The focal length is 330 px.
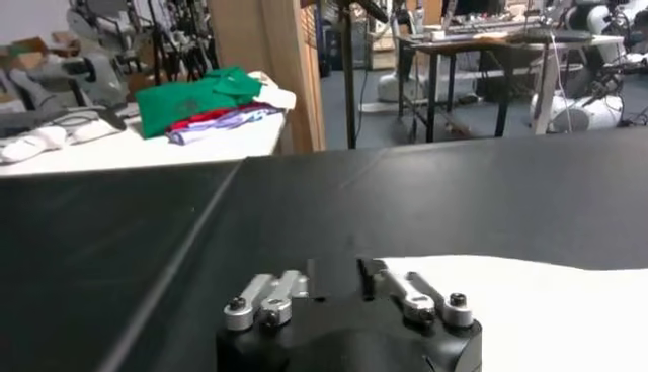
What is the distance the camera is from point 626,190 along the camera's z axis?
0.38m

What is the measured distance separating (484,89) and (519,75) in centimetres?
36.4

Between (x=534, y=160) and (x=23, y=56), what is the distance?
4.02 m

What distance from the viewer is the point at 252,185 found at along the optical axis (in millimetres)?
471

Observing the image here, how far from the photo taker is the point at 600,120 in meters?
2.31

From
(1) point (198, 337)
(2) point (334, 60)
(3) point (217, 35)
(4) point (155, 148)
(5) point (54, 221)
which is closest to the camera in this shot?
(1) point (198, 337)

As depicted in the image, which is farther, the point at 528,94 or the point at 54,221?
the point at 528,94

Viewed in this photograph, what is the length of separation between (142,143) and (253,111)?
24.7cm

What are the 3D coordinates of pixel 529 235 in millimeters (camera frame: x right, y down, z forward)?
(202, 47, 327)

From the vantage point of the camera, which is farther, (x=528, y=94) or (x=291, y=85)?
(x=528, y=94)

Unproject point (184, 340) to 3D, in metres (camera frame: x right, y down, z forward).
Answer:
(-0.107, 0.116, 0.252)

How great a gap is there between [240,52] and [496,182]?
1.25 m

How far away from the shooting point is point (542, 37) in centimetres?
136.3

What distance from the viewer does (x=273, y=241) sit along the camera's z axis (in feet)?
1.16

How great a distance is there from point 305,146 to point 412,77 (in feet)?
10.15

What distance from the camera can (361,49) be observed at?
5811 millimetres

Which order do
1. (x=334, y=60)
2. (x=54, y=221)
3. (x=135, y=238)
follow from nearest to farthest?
(x=135, y=238) < (x=54, y=221) < (x=334, y=60)

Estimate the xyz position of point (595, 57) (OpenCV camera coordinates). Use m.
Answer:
(1.984, -0.955, 2.410)

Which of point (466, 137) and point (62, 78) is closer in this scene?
point (62, 78)

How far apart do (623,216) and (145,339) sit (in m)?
0.46

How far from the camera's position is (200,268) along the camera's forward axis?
0.32m

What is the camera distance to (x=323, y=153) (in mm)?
544

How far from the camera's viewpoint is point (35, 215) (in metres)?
0.45
